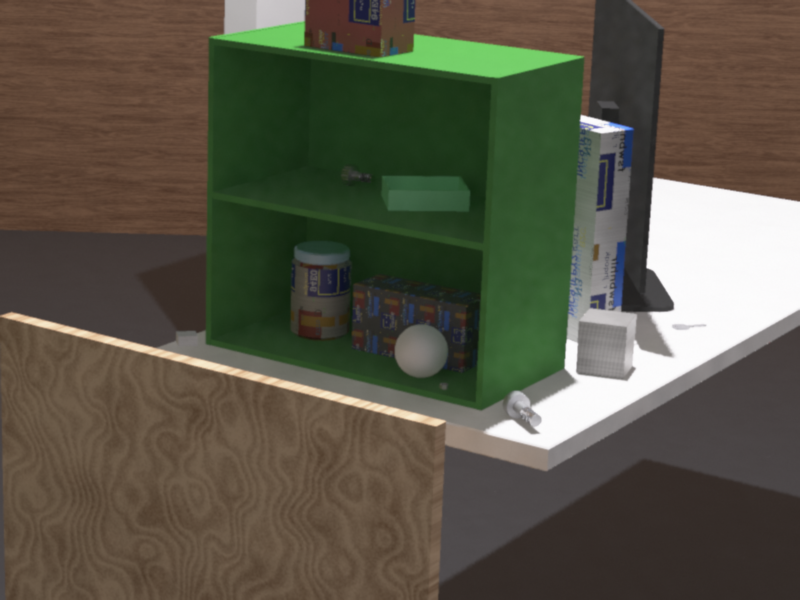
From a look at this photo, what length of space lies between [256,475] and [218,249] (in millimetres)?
490

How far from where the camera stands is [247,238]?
2645mm

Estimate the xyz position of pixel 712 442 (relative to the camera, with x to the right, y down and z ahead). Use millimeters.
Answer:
(686, 313, 4348)

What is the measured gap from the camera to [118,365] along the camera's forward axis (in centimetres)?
226.6

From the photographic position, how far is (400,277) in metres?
2.69

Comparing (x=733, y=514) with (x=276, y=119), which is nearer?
(x=276, y=119)

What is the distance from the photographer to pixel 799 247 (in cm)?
324.9

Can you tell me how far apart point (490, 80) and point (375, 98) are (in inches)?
14.85

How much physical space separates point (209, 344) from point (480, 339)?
42.0 cm

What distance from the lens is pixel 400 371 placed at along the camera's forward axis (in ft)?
8.25

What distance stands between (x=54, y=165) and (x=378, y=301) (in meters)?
3.48

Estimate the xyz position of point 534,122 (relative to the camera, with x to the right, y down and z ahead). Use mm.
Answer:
(162, -214, 2388)

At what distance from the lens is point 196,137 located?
5864 mm

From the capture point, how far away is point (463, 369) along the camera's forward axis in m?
2.52

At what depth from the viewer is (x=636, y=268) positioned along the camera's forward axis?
8.788ft

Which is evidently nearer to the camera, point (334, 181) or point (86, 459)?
point (86, 459)

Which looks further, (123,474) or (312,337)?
(312,337)
